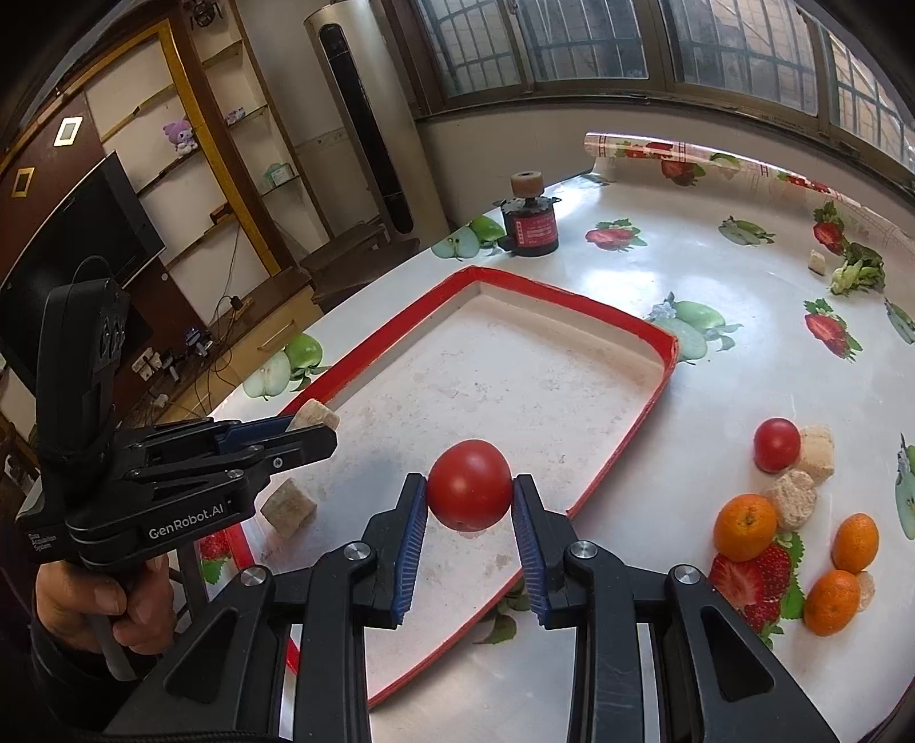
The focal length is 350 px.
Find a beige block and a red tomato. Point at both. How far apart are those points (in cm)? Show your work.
Beige block: pixel (287, 506), depth ≈ 20.0 cm
Red tomato: pixel (468, 491), depth ≈ 10.7 cm
Offset across the image ≈ 12.5 cm
Depth offset = 20.0 - 10.7 = 9.3 cm
Straight-line distance = sqrt(offset across the image^2 + depth offset^2) = sqrt(12.5^2 + 9.3^2) = 15.6 cm
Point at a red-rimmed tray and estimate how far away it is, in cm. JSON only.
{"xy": [544, 372], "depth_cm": 24.7}
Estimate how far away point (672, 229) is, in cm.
34.6
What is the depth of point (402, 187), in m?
1.66
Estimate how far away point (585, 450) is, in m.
0.20
